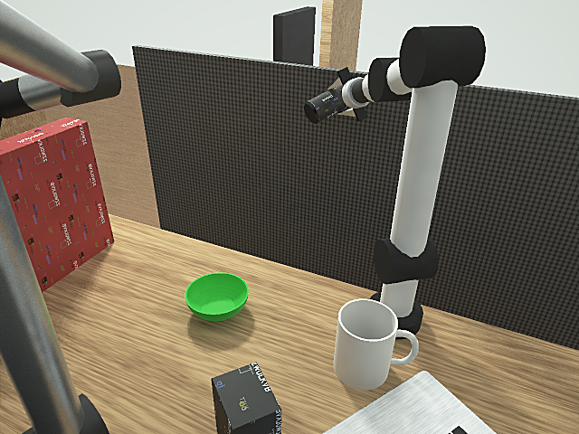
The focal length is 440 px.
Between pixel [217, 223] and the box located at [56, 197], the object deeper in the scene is pixel [217, 223].
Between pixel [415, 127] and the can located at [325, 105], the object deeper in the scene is the can located at [325, 105].
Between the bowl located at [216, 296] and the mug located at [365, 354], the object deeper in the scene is the bowl.
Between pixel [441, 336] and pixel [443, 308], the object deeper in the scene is pixel [443, 308].
